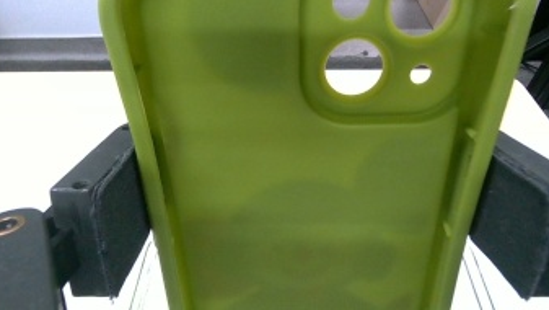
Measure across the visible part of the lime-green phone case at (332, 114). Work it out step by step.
Physical span ≈ 7.1 cm
Edge pixels: (127, 114), (502, 114)
Span in the image = 502 - 127 = 375 px
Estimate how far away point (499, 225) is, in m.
0.072
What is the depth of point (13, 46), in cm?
144.7
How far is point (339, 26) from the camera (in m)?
0.065
